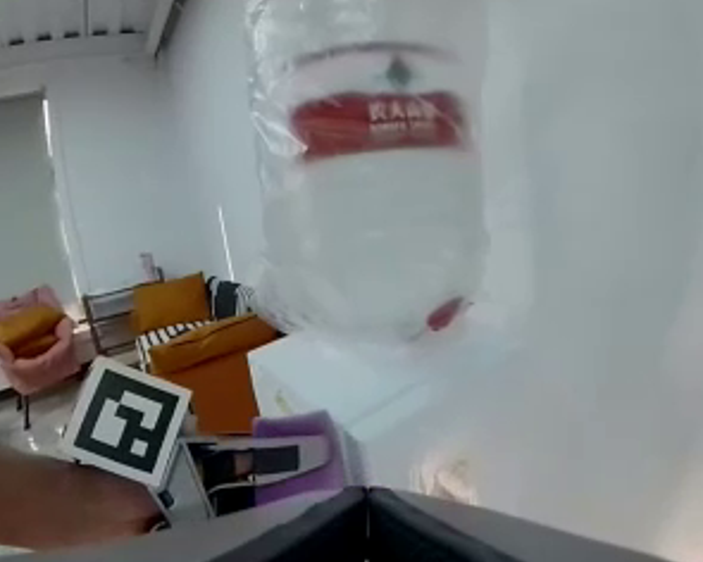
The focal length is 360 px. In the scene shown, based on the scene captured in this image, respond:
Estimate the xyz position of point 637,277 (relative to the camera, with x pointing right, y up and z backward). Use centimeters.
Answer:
(46.6, 1.4, -48.7)

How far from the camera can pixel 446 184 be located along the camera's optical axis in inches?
13.33

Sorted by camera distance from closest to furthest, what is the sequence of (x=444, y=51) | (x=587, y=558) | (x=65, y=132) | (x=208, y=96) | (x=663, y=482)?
(x=587, y=558) < (x=444, y=51) < (x=663, y=482) < (x=208, y=96) < (x=65, y=132)

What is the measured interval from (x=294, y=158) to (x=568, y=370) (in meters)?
0.626

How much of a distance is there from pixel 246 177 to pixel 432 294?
1653mm

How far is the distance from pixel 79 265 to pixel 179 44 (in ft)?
6.259

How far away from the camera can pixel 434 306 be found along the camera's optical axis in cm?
37.3

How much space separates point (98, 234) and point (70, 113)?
1070mm

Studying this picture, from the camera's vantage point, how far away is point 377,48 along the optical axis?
0.295 meters

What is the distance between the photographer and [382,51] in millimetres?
296

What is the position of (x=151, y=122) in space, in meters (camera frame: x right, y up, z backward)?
(-1.729, 1.385, -2.812)

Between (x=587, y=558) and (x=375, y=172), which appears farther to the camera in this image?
(x=375, y=172)

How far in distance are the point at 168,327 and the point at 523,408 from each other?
2.499 m

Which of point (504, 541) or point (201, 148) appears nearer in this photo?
point (504, 541)

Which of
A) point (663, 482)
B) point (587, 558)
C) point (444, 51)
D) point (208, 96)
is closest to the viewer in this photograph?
point (587, 558)

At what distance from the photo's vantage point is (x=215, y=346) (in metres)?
1.243

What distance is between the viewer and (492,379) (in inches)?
14.59

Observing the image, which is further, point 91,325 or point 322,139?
point 91,325

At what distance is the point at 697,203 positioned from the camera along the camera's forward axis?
39.4cm

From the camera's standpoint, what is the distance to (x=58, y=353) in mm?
2112

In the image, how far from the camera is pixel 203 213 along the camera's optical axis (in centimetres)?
254.8

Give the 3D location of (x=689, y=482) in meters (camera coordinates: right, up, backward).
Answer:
(0.606, -0.352, -0.425)

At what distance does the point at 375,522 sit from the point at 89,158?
351.4 centimetres
